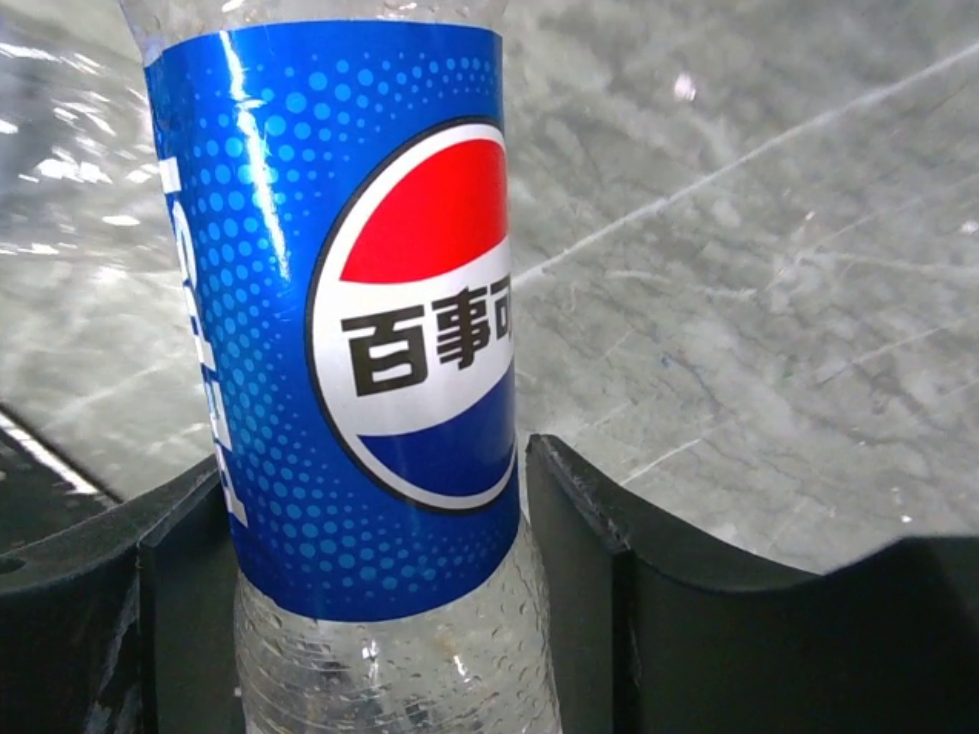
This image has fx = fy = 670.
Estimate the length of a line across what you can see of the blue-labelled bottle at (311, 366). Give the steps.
Actual span ≈ 4.4 cm
Opposite edges: (202, 375), (511, 351)
Span in the image = √((511 - 202)² + (375 - 351)²) = 310 px
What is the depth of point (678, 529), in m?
0.09
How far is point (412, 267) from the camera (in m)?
0.08
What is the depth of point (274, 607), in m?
0.10
